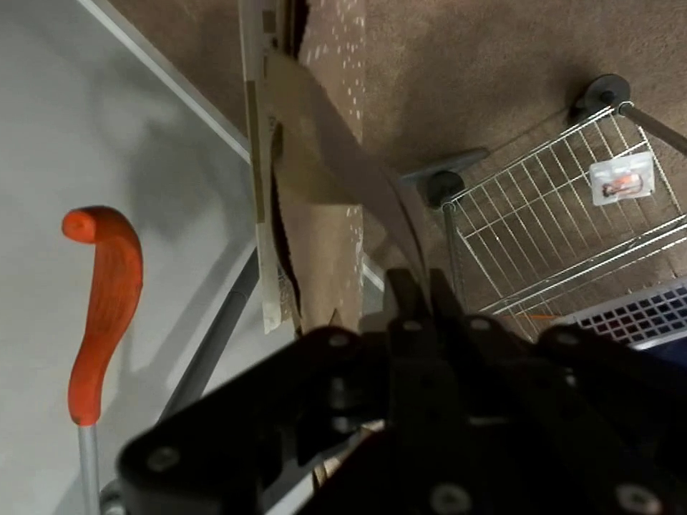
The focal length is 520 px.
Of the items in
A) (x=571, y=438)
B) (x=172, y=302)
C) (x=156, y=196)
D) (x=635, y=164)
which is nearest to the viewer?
(x=571, y=438)

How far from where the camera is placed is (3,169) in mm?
732

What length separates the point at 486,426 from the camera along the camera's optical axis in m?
0.097

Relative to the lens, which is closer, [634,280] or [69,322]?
[69,322]

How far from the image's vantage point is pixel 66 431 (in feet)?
1.913

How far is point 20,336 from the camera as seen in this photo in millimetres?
607

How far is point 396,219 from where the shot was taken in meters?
0.158

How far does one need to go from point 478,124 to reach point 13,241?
1006 millimetres

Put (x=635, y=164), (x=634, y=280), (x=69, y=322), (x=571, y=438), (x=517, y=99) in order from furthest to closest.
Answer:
(x=634, y=280) > (x=517, y=99) > (x=635, y=164) > (x=69, y=322) > (x=571, y=438)

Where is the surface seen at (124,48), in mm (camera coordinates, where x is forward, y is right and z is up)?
(1183, -502, 477)

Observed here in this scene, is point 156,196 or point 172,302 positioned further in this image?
point 156,196

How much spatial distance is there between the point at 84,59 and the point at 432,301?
1.125 meters

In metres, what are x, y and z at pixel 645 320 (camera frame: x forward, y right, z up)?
(0.624, 0.351, -0.073)

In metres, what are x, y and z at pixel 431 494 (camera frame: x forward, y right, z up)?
(0.070, 0.012, -0.032)

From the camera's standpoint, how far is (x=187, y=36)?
4.069 feet

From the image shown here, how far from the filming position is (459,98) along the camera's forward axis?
4.089 ft

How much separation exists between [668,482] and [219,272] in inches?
36.65

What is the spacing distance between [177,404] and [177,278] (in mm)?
368

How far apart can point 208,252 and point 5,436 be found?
1.622 ft

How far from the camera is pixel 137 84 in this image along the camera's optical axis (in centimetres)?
114.1

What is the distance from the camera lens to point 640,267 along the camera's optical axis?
139.9 centimetres

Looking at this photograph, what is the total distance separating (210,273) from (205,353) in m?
0.356

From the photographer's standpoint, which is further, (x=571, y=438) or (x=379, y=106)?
(x=379, y=106)
